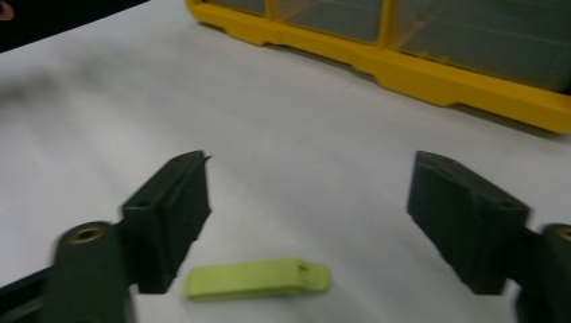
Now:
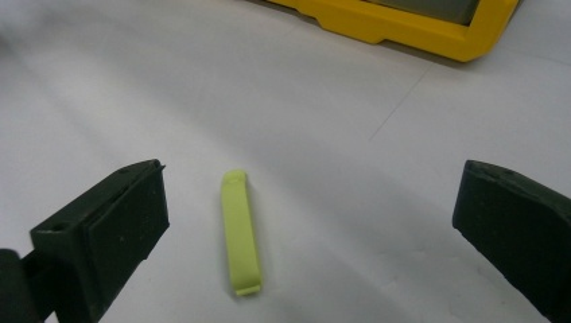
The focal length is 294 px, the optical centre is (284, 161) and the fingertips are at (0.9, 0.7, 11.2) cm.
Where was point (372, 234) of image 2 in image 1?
out of view
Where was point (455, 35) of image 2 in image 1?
[550, 104]
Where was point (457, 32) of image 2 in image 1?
[552, 101]
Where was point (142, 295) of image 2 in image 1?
out of view
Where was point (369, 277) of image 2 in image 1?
out of view
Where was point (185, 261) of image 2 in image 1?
out of view
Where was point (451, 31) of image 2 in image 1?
[544, 99]
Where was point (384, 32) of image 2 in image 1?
[457, 96]
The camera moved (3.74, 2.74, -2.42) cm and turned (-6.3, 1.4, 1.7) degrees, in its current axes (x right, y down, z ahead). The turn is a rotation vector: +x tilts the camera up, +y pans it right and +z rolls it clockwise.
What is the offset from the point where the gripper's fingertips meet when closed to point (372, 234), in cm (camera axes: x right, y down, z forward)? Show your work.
Same point in image 1: out of view, so can't triangulate
Estimated depth ~ 14.6 cm
Right of the camera = (x - centre x) * depth / focal length = (372 - 284) * 14.6 / 294 = 4.4 cm
Down from the camera = (y - centre y) * depth / focal length = (234 - 161) * 14.6 / 294 = 3.6 cm
Offset = (right, down, depth) - fingertips = (4.4, 3.6, 14.6) - (0.9, 0.7, 11.2) = (3.5, 2.9, 3.4) cm
Between the fingers? no
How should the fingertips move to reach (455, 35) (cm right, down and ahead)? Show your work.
Same point in image 1: (550, 104)
Lens distortion: small
Without the rotation = (550, 104) rotated by (6.3, -1.4, -1.7) degrees = (542, 63)
Parallax in x = 542 - 455 = 87 px
Pixels from centre = 542 - 284 = 258 px
Depth = (focal length * move right - pixels from centre * move ahead) / parallax = (294 * 3.74 - 258 * (-2.42)) / 87 = (1099.56 - (-624.36)) / 87 = 1723.92 / 87 = 19.8 cm
Right of the camera = (x - centre x) * depth / focal length = (455 - 284) * 19.8 / 294 = 11.5 cm
Down from the camera = (y - centre y) * depth / focal length = (35 - 161) * 19.8 / 294 = -8.5 cm
Offset = (right, down, depth) - fingertips = (11.5, -8.5, 19.8) - (0.9, 0.7, 11.2) = (10.6, -9.2, 8.6) cm
Between the fingers? no
